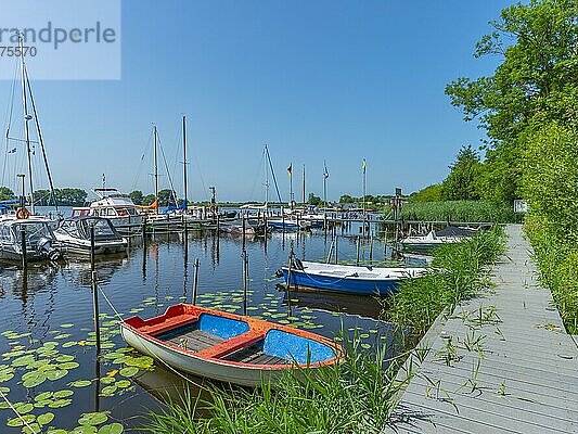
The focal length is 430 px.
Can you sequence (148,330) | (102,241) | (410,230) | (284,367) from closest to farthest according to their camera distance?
(284,367) < (148,330) < (102,241) < (410,230)

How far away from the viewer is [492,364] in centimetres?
421

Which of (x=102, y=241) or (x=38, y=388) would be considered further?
(x=102, y=241)

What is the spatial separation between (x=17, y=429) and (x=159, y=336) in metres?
2.50

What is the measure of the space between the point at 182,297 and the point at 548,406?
37.4 feet

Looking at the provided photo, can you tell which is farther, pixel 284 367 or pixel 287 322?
pixel 287 322

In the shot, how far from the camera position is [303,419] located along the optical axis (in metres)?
3.09

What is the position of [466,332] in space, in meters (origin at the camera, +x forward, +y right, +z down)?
(5.18, 2.14, 1.39)

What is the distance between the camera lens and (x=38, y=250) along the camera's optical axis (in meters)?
19.2

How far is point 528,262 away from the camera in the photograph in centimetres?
1029

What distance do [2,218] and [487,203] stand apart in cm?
3053

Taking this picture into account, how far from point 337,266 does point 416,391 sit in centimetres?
1087

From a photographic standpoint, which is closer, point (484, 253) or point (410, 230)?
point (484, 253)

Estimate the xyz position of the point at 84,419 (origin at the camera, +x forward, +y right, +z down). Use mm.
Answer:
(5855, -2828, 2790)

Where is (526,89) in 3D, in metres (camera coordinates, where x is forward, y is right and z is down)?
(19.44, 10.71, -5.75)

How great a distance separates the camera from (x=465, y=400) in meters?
3.44

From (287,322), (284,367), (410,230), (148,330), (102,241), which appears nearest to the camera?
(284,367)

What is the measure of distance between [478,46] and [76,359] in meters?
22.2

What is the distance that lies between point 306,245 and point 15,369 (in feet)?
72.8

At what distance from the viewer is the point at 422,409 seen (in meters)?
3.29

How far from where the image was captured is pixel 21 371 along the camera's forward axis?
7352 millimetres

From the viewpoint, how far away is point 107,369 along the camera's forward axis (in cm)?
746

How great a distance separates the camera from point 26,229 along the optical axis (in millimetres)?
20261
